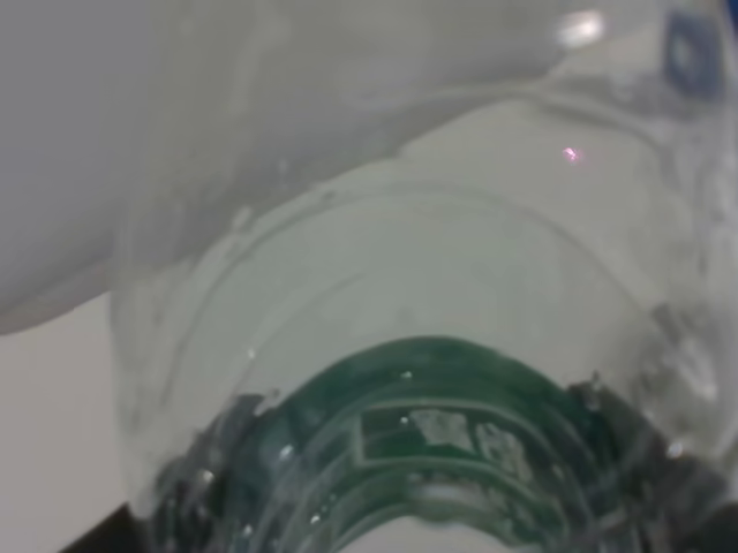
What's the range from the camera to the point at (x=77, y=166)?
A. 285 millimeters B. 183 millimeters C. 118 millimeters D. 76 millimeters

A.

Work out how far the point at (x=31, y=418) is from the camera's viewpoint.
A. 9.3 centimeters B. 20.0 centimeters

B.

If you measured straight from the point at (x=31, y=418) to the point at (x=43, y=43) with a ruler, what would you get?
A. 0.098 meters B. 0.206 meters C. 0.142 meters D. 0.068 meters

C.

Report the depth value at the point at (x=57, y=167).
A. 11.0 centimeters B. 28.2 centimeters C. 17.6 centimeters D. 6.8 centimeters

B.

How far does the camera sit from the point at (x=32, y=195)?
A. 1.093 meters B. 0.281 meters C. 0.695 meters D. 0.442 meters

B.

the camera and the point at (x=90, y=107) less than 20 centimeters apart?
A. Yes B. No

B.

